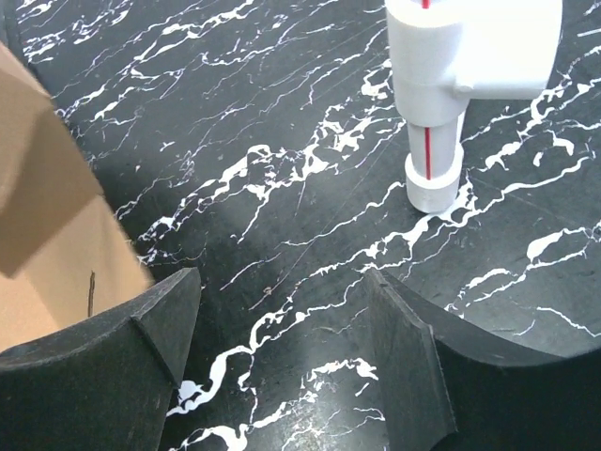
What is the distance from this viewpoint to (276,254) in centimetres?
31.3

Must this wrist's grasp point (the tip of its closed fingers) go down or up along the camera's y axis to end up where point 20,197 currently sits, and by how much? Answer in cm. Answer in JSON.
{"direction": "up", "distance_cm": 3.1}

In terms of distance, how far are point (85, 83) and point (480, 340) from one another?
20.09 inches

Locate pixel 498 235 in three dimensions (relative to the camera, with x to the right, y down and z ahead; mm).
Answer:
(133, 7, 272)

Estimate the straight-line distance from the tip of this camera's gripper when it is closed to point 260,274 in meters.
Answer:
0.163

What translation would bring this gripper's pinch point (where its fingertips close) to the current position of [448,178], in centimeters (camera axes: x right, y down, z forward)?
(9.6, -4.8, 9.4)

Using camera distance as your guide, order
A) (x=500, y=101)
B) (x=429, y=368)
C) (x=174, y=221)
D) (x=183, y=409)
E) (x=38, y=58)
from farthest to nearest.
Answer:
(x=38, y=58) > (x=174, y=221) > (x=500, y=101) > (x=183, y=409) > (x=429, y=368)

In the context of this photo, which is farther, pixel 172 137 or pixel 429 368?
pixel 172 137

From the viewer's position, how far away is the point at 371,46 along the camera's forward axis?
0.366 m

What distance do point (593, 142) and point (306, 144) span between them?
20.8 centimetres

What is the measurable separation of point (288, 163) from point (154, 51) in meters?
0.234

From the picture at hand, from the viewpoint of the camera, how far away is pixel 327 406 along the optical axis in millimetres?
260

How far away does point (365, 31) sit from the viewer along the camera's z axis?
375 mm

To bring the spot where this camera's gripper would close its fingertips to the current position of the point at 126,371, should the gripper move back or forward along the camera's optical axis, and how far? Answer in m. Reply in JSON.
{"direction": "back", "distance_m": 0.064}

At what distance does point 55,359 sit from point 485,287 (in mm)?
253

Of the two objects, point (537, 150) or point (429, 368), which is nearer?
point (429, 368)

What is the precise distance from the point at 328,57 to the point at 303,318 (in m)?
0.238

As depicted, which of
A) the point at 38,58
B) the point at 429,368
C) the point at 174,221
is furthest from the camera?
the point at 38,58

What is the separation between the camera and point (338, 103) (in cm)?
35.1

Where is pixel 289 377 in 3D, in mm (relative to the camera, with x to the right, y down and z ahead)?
(-7, 103, 274)

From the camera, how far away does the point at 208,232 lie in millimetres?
338

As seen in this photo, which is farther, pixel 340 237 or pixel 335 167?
pixel 335 167

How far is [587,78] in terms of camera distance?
29.8cm

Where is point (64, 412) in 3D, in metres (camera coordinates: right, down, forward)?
(-0.037, 0.029, 0.063)

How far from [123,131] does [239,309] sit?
0.236 m

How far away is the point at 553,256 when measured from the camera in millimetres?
257

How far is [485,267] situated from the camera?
266 mm
